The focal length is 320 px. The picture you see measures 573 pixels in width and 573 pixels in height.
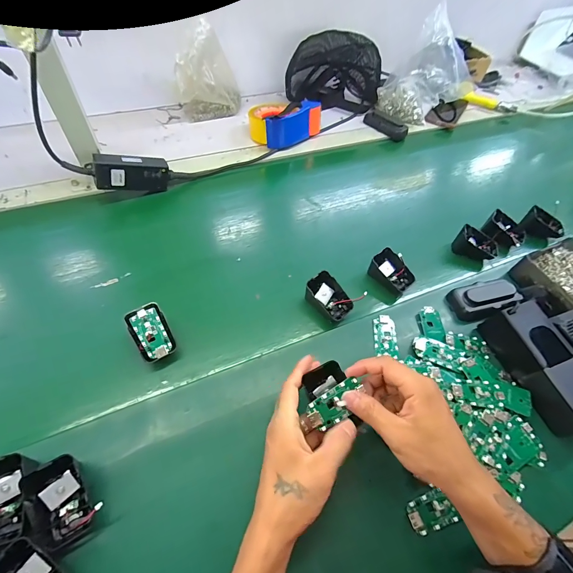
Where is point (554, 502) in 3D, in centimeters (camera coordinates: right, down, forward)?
(29.3, 23.5, 34.7)

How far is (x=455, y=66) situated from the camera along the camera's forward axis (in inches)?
27.11

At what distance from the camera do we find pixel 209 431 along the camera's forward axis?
14.06 inches

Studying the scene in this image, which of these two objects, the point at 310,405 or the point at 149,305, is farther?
the point at 149,305

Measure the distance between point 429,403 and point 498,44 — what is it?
1389 mm

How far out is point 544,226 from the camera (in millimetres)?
579

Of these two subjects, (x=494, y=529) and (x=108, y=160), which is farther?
(x=108, y=160)

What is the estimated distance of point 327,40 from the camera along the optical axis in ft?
2.445

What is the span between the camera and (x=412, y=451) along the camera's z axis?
272 millimetres

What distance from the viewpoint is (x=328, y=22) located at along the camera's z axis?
4.180 feet

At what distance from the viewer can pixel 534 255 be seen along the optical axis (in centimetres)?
52.0

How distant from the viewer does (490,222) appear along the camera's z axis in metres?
0.560

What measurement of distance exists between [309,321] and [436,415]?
0.221 metres

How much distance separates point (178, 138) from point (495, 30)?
3.809ft

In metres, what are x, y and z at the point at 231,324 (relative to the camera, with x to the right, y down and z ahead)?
(-0.080, 0.056, 0.467)

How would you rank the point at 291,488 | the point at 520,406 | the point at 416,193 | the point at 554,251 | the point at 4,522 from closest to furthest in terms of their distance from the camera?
the point at 291,488, the point at 4,522, the point at 520,406, the point at 554,251, the point at 416,193

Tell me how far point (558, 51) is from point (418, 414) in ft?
4.430

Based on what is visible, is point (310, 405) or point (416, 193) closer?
point (310, 405)

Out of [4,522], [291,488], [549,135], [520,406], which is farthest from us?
[549,135]

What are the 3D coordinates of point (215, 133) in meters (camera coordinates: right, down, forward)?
(-0.160, -0.346, 0.719)

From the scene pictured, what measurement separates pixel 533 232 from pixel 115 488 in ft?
2.449

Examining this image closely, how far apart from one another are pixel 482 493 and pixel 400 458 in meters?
0.065

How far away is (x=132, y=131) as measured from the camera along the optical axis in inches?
27.52
